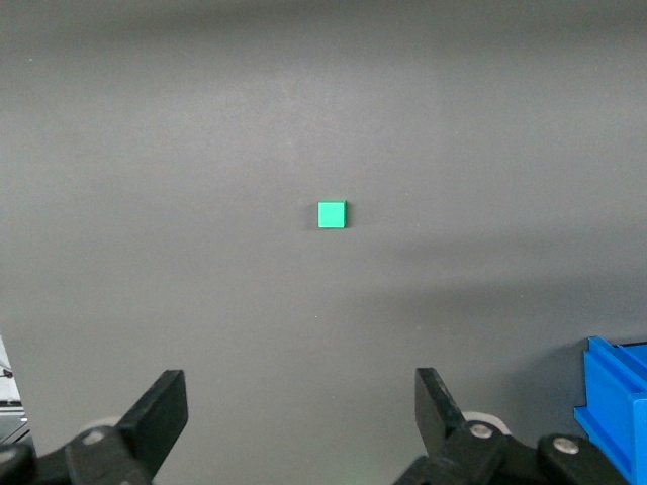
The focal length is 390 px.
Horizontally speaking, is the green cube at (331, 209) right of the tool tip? Yes
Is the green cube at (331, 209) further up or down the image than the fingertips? Up
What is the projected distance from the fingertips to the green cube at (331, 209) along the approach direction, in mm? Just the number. 393
